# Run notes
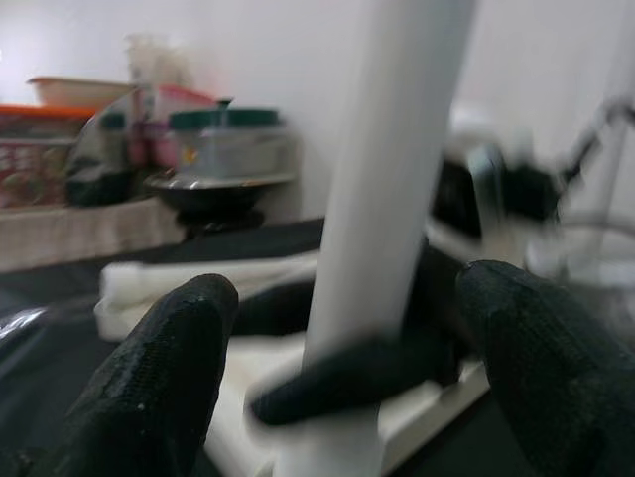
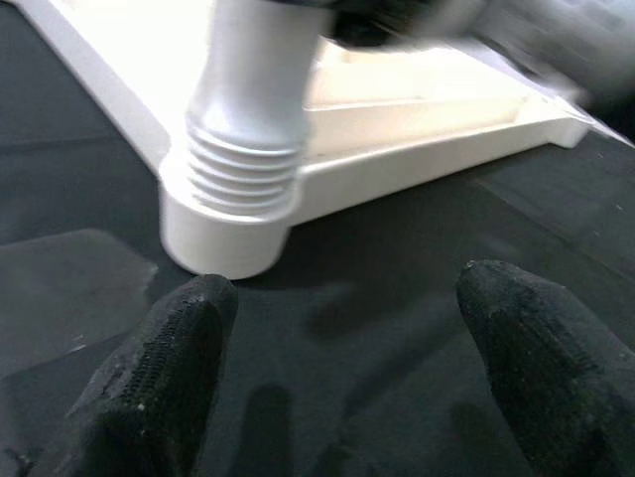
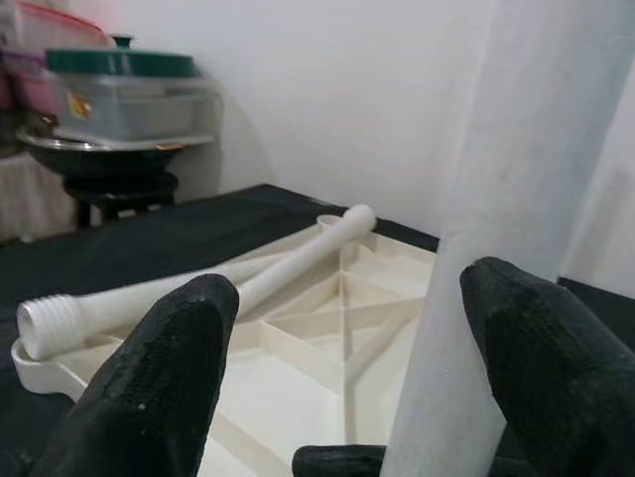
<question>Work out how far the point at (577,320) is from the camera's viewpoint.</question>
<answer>0.067 metres</answer>
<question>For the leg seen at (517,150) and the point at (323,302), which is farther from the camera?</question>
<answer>The point at (323,302)</answer>
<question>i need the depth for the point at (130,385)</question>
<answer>0.060 metres</answer>
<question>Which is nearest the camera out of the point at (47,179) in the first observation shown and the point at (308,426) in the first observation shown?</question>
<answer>The point at (308,426) in the first observation shown</answer>
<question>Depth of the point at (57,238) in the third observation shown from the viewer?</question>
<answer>0.681 metres</answer>
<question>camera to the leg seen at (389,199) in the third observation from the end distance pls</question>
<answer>0.136 metres</answer>
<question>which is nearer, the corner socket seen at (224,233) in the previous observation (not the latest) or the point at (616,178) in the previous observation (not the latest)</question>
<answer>The corner socket seen at (224,233) in the previous observation (not the latest)</answer>
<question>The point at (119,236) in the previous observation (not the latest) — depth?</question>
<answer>0.184 metres</answer>
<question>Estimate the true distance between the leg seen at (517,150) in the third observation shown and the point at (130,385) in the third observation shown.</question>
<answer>0.089 metres</answer>
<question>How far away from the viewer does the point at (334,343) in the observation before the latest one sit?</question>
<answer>0.179 metres</answer>
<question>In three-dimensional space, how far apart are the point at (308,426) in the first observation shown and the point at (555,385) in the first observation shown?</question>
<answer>0.081 metres</answer>
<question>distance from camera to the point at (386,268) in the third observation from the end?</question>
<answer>0.141 metres</answer>
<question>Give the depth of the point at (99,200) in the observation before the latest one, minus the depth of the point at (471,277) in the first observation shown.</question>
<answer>0.105 metres</answer>
